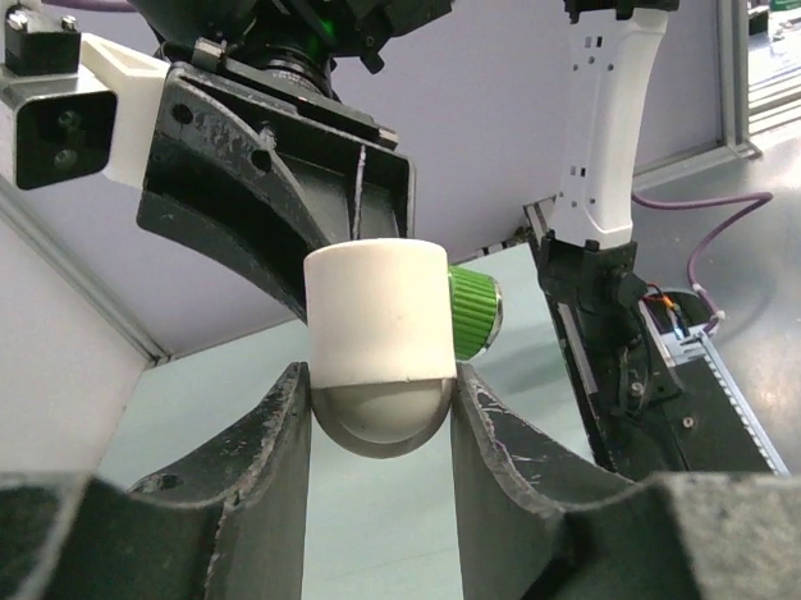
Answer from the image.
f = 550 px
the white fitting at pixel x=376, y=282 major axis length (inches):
1.9
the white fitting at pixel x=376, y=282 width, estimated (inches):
1.2
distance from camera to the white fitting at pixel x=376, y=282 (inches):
4.5
